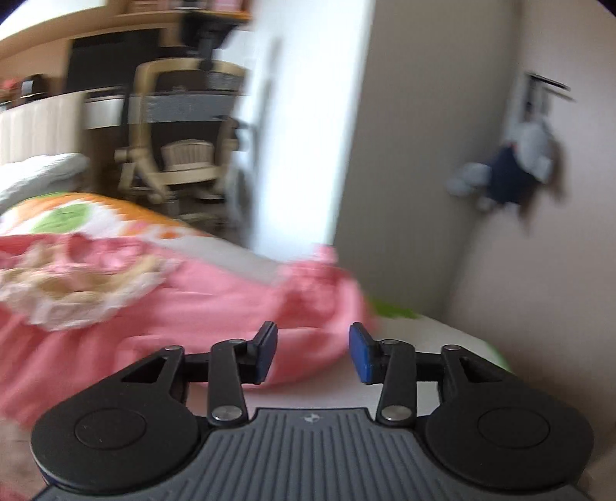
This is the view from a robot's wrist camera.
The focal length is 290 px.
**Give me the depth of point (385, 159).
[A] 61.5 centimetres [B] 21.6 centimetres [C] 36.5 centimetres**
A

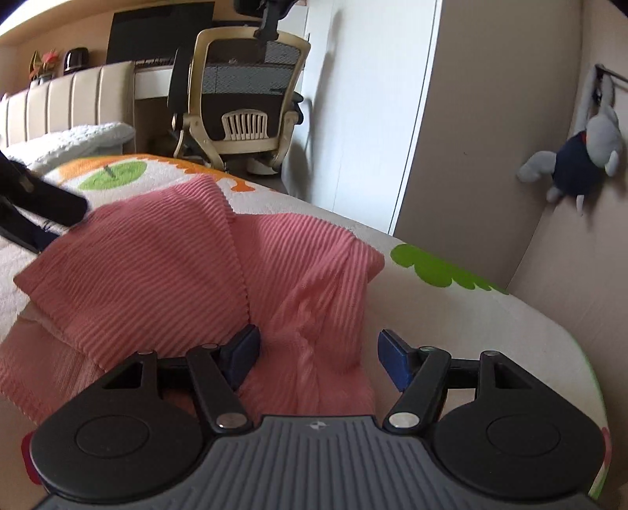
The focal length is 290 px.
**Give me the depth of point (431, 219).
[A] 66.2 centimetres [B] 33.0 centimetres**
A

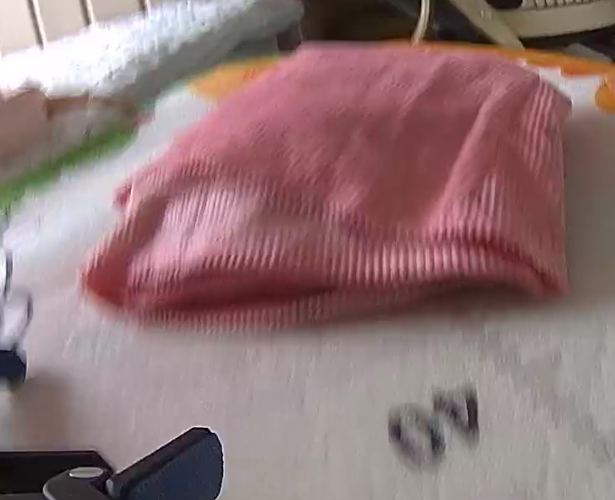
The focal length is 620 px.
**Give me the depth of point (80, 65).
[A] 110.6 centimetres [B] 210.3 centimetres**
A

